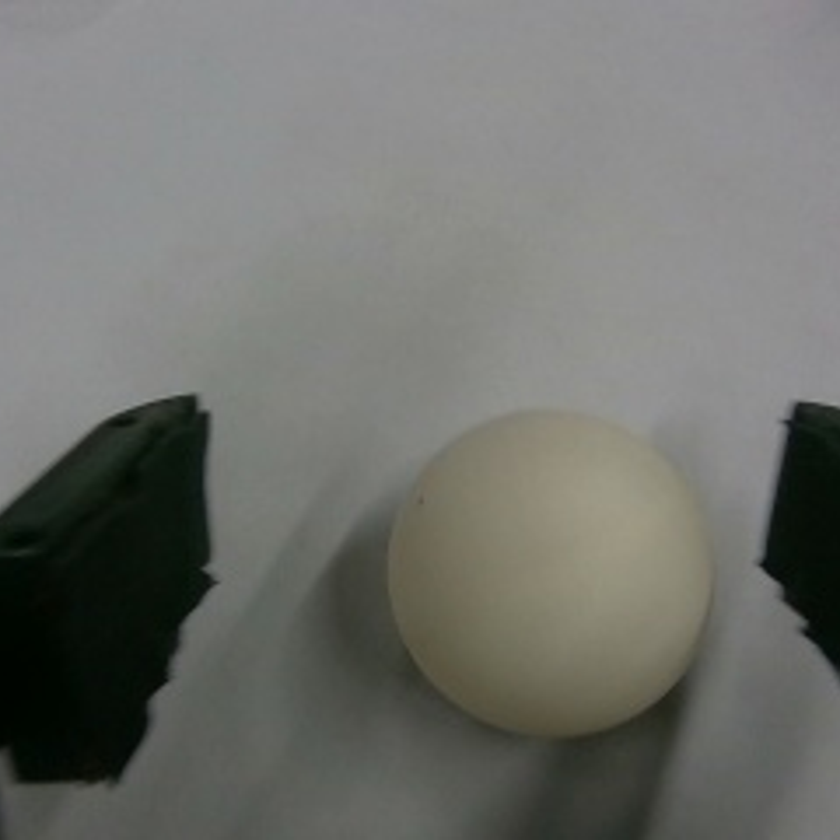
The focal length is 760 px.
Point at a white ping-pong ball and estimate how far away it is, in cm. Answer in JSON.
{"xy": [551, 568], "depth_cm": 7.8}
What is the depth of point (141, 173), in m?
0.147
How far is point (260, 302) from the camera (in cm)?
13.5
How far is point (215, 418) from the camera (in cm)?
12.5
